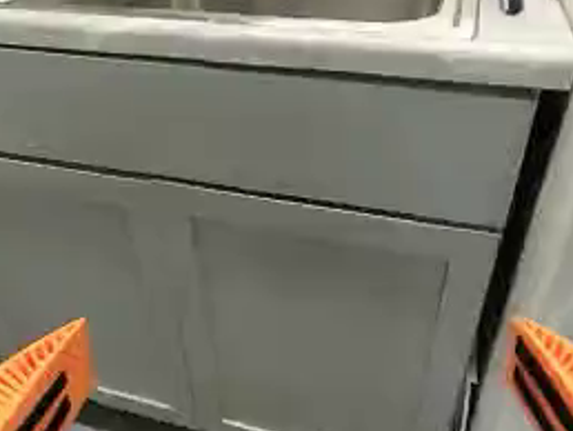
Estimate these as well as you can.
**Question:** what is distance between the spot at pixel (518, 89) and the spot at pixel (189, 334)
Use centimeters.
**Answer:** About 57.9 cm.

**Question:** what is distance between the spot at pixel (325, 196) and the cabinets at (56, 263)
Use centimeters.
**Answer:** About 45.8 cm.

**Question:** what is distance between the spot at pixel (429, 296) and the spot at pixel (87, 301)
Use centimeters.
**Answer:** About 53.3 cm.

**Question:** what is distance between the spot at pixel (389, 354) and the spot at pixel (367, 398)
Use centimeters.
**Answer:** About 10.9 cm.

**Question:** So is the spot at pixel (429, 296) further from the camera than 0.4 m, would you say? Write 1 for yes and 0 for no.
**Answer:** 1

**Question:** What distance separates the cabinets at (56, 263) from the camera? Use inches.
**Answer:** About 32.3 in.

